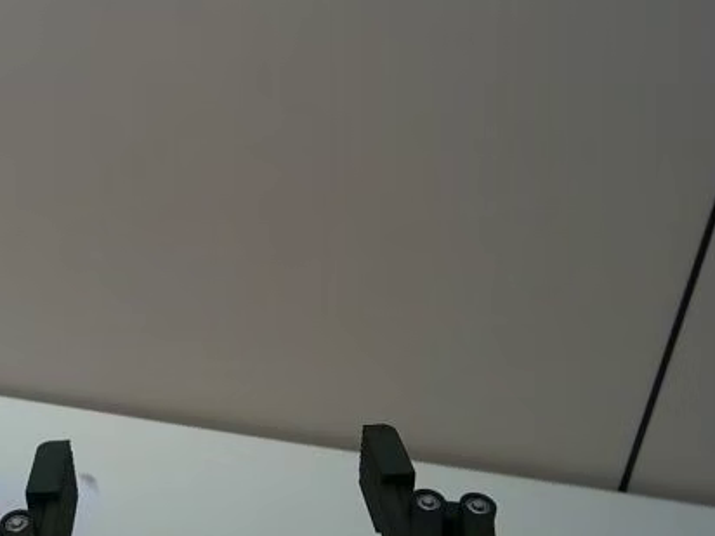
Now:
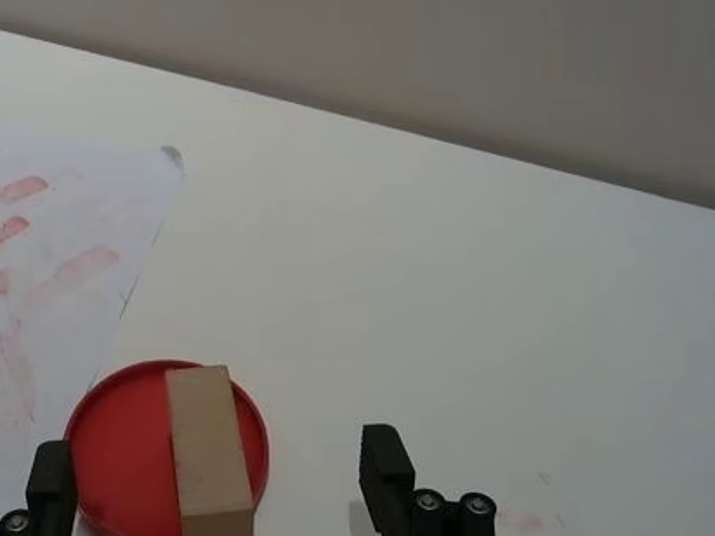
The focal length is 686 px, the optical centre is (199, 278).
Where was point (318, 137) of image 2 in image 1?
[197, 452]
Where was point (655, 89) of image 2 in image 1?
[416, 396]
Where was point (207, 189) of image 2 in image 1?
[118, 505]
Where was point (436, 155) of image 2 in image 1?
[284, 456]
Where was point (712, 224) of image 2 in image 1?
[477, 484]
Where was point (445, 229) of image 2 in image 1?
[298, 514]
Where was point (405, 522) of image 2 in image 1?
on the gripper
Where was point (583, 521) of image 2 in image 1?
out of view
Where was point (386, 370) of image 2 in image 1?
out of view
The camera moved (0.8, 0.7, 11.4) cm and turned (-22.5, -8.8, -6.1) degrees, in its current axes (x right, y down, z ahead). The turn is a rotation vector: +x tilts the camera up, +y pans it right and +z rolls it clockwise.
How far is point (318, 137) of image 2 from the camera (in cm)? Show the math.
In image 1: (197, 452)
Lens distortion: small
With the camera's turn undone = (197, 452) rotated by (22.5, 8.8, 6.1) degrees = (299, 183)
Parallax in y = 183 − 137 = 46 px
Pixels from centre = 183 − 278 = -95 px
Depth = (focal length × move down − pixels from centre × move ahead) / parallax = (686 × 0.7 − (-95) × 11.4) / 46 = (480.2 − (-1083)) / 46 = 1563.2 / 46 = 34.0 cm
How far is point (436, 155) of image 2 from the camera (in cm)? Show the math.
In image 1: (284, 456)
Lens distortion: small
With the camera's turn undone = (284, 456) rotated by (22.5, 8.8, 6.1) degrees = (386, 197)
Parallax in x = 386 − 436 = -50 px
Pixels from centre = 386 − 199 = 187 px
Depth = (focal length × move right − pixels from centre × move ahead) / parallax = (686 × 0.8 − 187 × 11.4) / (-50) = (548.8 − 2131.8) / (-50) = -1583 / (-50) = 31.7 cm
